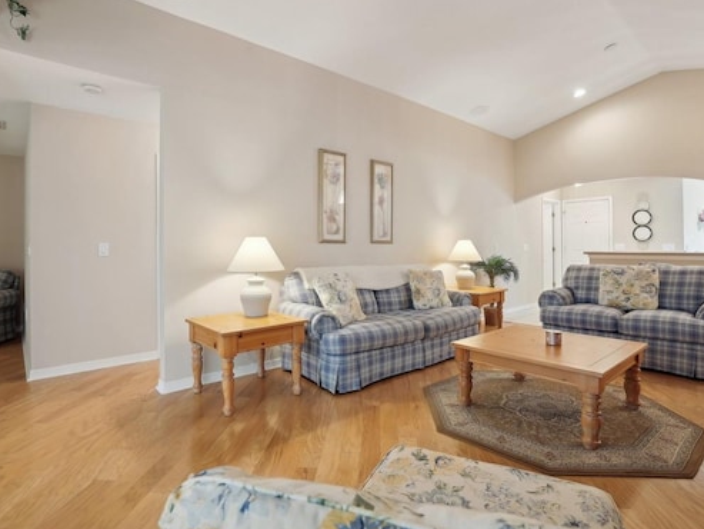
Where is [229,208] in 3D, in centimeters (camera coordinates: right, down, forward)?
(-101, -47, 340)

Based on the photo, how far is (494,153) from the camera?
6.12 meters

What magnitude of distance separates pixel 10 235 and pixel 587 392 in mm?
6279

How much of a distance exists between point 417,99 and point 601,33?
191 centimetres

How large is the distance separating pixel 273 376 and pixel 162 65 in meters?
2.56

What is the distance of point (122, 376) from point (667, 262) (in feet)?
20.4

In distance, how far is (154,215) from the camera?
399 cm

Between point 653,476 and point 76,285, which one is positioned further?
point 76,285

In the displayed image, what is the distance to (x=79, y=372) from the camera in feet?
11.6

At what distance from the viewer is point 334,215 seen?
4.11 metres

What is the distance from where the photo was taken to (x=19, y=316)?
4969mm

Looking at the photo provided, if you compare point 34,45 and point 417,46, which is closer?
point 34,45

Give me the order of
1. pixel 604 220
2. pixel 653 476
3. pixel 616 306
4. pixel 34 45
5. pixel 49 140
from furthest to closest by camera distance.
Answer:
pixel 604 220
pixel 616 306
pixel 49 140
pixel 34 45
pixel 653 476

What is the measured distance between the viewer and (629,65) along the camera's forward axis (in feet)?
15.6

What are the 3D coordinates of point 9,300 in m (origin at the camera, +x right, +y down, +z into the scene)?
(-3.73, 0.39, 4.51)

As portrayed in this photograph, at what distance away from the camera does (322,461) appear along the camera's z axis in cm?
212

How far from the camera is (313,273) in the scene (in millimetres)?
3580

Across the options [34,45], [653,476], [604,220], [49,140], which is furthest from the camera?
[604,220]

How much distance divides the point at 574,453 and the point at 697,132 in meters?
4.74

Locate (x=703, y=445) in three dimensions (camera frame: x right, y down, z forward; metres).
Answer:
(1.91, 0.98, 2.26)

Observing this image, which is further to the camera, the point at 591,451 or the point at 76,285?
the point at 76,285

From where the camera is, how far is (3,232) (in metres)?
5.05

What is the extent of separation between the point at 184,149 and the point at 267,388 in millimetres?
1937
